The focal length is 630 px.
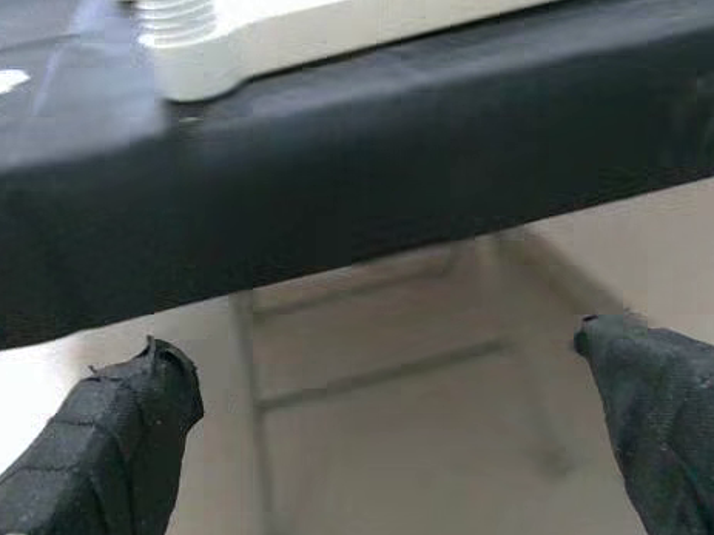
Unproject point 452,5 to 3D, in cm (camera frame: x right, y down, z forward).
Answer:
(6.2, -17.0, 41.6)

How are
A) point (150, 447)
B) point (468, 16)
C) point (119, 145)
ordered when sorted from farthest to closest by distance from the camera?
point (468, 16), point (119, 145), point (150, 447)

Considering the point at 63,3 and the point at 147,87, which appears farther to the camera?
the point at 63,3

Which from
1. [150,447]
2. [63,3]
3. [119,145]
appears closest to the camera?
[150,447]

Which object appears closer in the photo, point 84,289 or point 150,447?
point 150,447

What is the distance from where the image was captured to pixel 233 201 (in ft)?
1.164

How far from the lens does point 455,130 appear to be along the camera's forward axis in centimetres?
35.7

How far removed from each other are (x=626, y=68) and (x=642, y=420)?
33.5 cm

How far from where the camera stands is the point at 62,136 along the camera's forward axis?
0.362 metres

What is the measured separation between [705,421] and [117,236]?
0.335 metres

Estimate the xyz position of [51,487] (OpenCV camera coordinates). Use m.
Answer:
(-0.031, 0.023, 0.064)

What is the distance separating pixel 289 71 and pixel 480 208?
0.474 ft

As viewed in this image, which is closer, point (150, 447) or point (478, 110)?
point (150, 447)

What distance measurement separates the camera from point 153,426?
3.28 inches

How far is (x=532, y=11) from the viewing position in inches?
17.10

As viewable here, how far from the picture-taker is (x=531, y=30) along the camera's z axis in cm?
40.8

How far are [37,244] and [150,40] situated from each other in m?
0.133

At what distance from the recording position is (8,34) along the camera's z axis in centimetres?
54.4

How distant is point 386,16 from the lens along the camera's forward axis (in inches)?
15.86

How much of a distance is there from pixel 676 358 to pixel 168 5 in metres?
0.350

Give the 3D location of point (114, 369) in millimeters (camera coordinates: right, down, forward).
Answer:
(-34, 14, 88)

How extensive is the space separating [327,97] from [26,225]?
0.180m

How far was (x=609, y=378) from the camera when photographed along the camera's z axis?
0.095m
